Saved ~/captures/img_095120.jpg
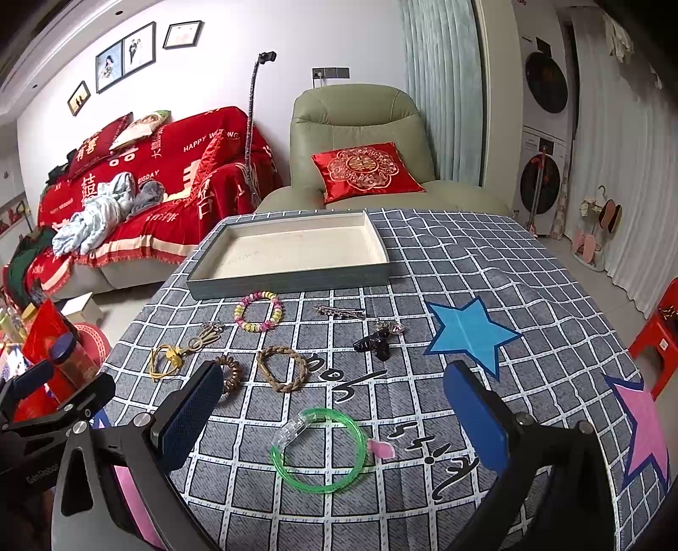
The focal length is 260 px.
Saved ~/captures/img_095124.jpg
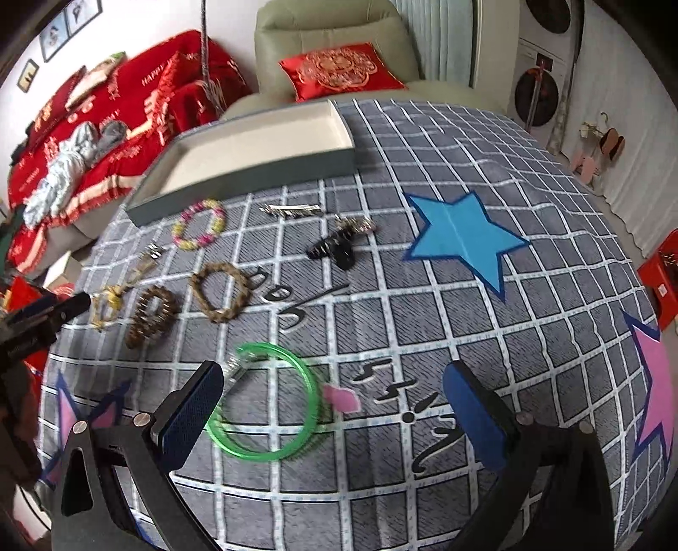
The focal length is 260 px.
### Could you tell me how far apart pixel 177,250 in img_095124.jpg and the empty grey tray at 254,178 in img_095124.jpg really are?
around 10.8 cm

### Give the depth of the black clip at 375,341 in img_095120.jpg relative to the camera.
around 25.6 cm

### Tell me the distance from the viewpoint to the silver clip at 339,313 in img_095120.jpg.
around 31.1 cm

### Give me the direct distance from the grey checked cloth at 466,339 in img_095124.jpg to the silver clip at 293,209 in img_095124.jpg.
around 18.4 cm

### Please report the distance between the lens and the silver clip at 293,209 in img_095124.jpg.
around 23.4 cm

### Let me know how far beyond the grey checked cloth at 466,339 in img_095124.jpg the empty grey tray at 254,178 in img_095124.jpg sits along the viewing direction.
around 9.2 cm

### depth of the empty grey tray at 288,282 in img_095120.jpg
around 33.9 cm

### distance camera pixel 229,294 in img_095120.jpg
around 34.7 cm

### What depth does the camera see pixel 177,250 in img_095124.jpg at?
around 22.8 cm

